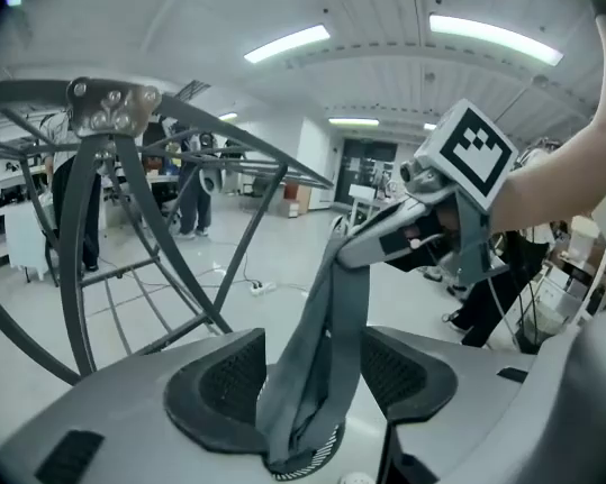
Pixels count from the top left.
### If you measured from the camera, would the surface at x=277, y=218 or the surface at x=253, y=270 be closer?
The surface at x=253, y=270.

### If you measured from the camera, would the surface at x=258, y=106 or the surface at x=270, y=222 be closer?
The surface at x=270, y=222.

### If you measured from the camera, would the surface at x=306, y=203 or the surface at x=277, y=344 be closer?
The surface at x=277, y=344.

